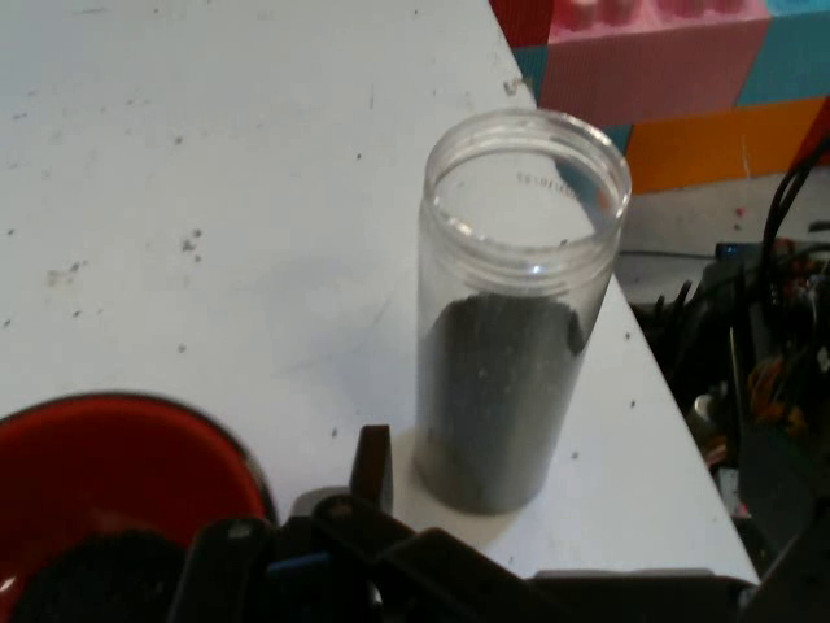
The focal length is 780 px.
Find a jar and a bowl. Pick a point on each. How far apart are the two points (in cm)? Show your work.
Jar: pixel (512, 326), depth ≈ 23.8 cm
Bowl: pixel (118, 482), depth ≈ 34.4 cm
Difference in the image plane ≈ 17.3 cm
Depth difference = 34.4 - 23.8 = 10.6 cm
Straight-line distance = sqrt(difference in the image plane^2 + depth difference^2) = sqrt(17.3^2 + 10.6^2) = 20.3 cm
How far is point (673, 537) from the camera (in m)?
0.346
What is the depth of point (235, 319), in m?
0.424
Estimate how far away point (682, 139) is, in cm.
117.1
